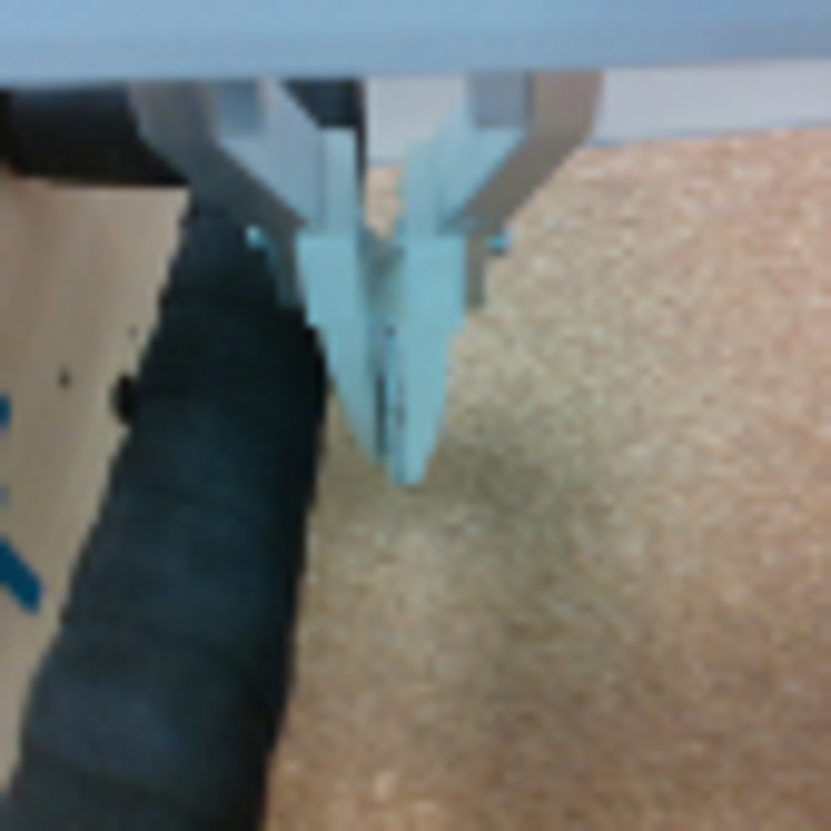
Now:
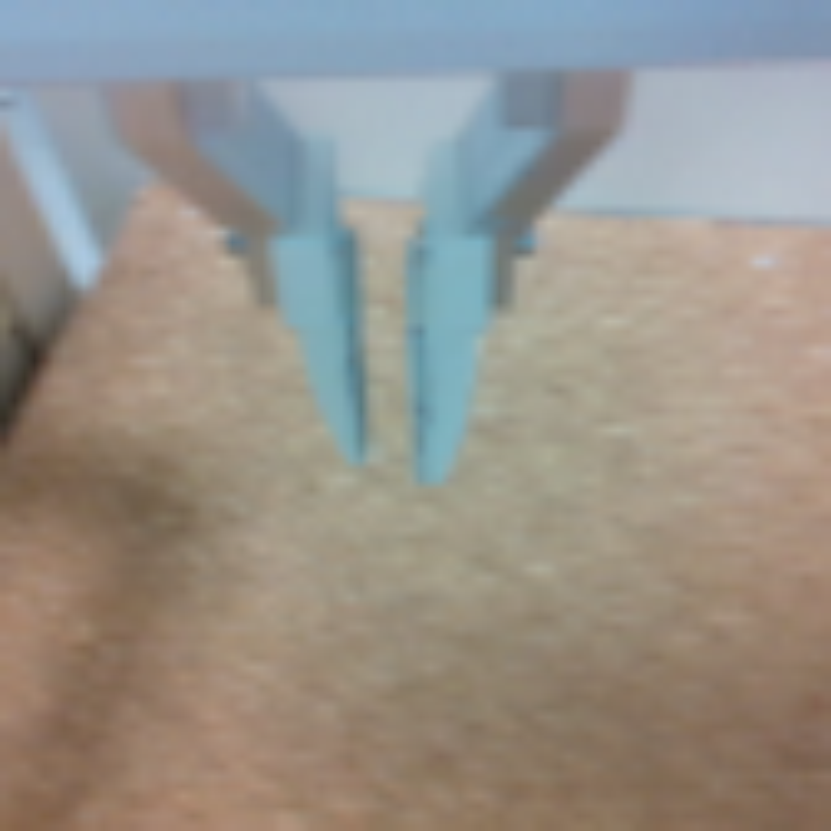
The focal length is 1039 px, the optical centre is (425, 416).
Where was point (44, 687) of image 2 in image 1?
out of view
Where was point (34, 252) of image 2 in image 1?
out of view
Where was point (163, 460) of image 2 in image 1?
out of view
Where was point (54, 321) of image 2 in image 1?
out of view
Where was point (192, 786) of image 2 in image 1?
out of view
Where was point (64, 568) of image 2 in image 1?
out of view
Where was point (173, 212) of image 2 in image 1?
out of view
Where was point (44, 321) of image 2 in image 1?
out of view
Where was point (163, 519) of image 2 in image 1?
out of view
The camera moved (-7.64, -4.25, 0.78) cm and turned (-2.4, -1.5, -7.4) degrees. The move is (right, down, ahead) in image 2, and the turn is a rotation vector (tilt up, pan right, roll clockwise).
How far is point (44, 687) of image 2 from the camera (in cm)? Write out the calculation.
In image 1: out of view, so can't triangulate
Depth by eye ≈ 31.9 cm
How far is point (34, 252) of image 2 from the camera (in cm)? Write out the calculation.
In image 1: out of view, so can't triangulate
Depth by eye ≈ 39.5 cm
